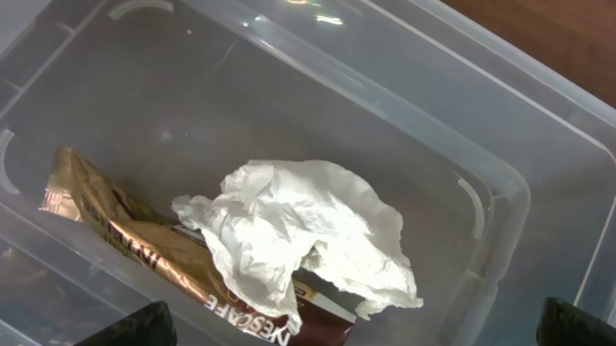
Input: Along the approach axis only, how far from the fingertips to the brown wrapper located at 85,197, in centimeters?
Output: 9.4 centimeters
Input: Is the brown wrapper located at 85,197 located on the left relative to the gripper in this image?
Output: Yes
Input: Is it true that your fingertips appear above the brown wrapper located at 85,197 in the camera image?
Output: No
